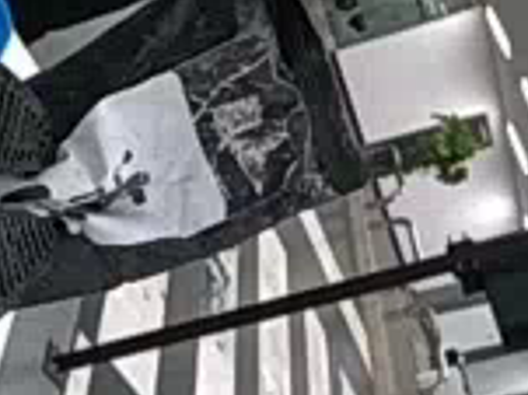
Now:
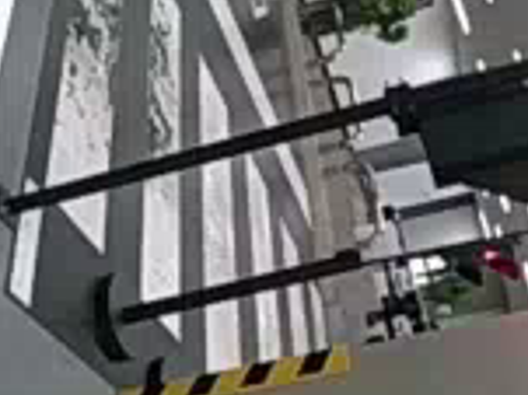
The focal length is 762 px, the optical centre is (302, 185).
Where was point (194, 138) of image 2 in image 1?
[251, 286]
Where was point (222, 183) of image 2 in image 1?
[279, 333]
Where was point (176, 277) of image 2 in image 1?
out of view
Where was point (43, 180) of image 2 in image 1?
[95, 335]
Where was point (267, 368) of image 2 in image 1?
out of view
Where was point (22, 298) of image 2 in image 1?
out of view
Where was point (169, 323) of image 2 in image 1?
out of view
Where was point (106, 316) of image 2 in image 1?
out of view
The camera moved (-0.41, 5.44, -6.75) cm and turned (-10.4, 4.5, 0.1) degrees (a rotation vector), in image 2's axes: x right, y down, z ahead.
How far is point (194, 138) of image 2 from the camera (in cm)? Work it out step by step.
Same point in image 1: (251, 286)
Lens distortion: small
With the camera's turn undone = (251, 286) rotated by (10.4, -4.5, -0.1) degrees = (191, 147)
Shift in y = 147 - 138 = 9 px, too small to triangulate
Depth ≈ 421.5 cm
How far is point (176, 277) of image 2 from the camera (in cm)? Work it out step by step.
Same point in image 1: out of view, so can't triangulate
Depth ≈ 341.3 cm
